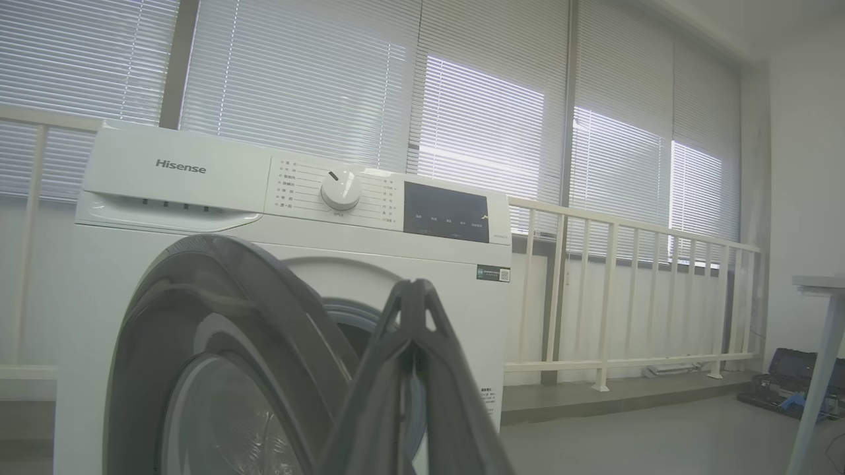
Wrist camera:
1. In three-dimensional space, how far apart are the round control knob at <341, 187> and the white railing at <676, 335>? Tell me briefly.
I get 78 in.
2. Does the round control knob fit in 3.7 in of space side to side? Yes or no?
Yes
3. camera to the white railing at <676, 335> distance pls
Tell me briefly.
The white railing at <676, 335> sits about 65 in away.
